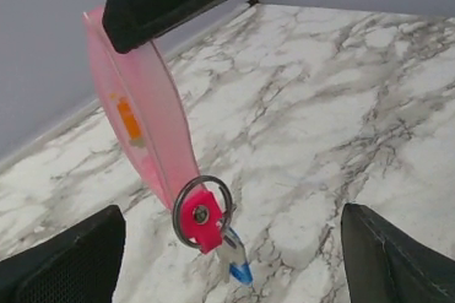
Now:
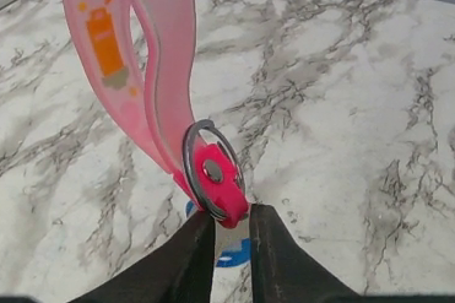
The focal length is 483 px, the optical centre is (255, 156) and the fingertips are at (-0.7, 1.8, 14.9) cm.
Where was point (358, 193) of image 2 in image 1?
[454, 231]
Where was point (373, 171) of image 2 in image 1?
out of view
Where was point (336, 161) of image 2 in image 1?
[435, 198]
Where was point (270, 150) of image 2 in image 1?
[369, 186]
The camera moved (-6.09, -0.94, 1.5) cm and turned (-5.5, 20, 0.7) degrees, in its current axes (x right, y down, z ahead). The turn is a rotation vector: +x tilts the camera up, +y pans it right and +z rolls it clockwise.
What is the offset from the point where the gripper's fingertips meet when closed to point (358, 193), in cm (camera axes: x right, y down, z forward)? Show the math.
In image 1: (454, 231)
Lens distortion: small
With the camera's turn undone = (454, 231) rotated by (5.5, -20, -0.7) degrees = (275, 179)
Shift in x = 275 - 358 = -83 px
Pixels from centre = 275 - 255 = 20 px
Depth = (focal length × move right - pixels from centre × move ahead) / shift = (483 × (-6.09) - 20 × 1.5) / (-83) = (-2941.47 - 30) / (-83) = -2971.47 / (-83) = 35.8 cm
Right of the camera = (x - centre x) × depth / focal length = (358 - 255) × 35.8 / 483 = 7.6 cm
Down from the camera = (y - centre y) × depth / focal length = (193 - 156) × 35.8 / 483 = 2.7 cm
From the fingertips = (right, down, depth) - fingertips = (7.6, 2.7, 35.8) - (-0.7, 1.8, 14.9) = (8.3, 0.9, 20.9) cm
Between the fingers? no
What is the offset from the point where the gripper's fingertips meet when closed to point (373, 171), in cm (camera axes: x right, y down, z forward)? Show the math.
In image 1: out of view, so can't triangulate
Depth by eye ≈ 38.0 cm
Right of the camera = (x - centre x) × depth / focal length = (373 - 255) × 38.0 / 483 = 9.3 cm
Down from the camera = (y - centre y) × depth / focal length = (171 - 156) × 38.0 / 483 = 1.2 cm
From the fingertips = (right, down, depth) - fingertips = (9.3, 1.2, 38.0) - (-0.7, 1.8, 14.9) = (10.0, -0.6, 23.1) cm
Between the fingers? no
